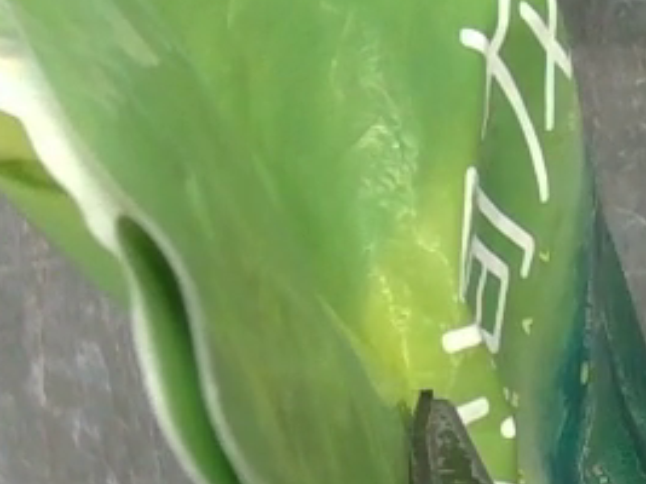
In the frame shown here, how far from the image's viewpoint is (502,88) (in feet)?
0.55

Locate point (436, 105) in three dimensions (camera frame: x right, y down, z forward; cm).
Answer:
(1.7, -2.0, 15.6)

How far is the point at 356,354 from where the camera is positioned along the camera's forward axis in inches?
4.93

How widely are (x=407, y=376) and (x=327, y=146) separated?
3.3cm

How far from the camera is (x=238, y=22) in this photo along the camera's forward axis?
0.14 meters

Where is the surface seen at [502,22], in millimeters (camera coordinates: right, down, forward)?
(30, -36, 171)

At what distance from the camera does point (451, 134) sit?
157mm

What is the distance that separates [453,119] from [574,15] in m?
0.23

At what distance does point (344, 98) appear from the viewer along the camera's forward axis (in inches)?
5.77

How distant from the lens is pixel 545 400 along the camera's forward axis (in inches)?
6.83

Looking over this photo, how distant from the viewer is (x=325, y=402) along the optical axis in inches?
4.06

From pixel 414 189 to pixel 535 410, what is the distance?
4.7 cm

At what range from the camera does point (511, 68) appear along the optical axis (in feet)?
0.56

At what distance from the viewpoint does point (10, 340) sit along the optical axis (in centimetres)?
46.4

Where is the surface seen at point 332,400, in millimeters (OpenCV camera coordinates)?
(1, 16, 106)

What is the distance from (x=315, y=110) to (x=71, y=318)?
0.33 m

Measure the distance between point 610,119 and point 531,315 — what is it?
0.21 meters
